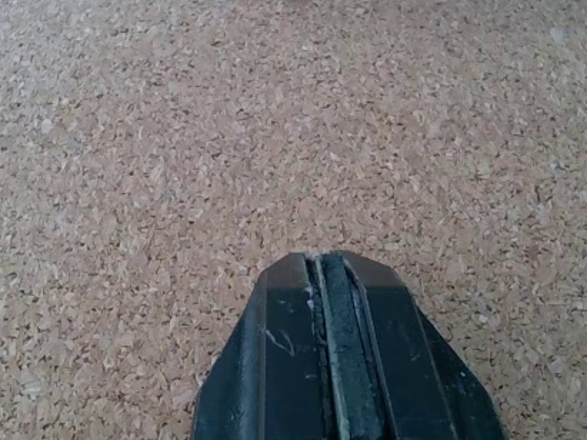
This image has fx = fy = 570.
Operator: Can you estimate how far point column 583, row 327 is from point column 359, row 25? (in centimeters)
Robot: 9.1 centimetres
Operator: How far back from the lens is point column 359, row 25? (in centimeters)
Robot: 14.8 centimetres
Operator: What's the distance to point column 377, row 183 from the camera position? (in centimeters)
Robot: 12.0 centimetres
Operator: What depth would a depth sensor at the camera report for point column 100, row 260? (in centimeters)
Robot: 11.4 centimetres
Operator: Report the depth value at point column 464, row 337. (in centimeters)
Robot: 10.1 centimetres
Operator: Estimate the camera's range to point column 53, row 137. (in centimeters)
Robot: 13.4 centimetres
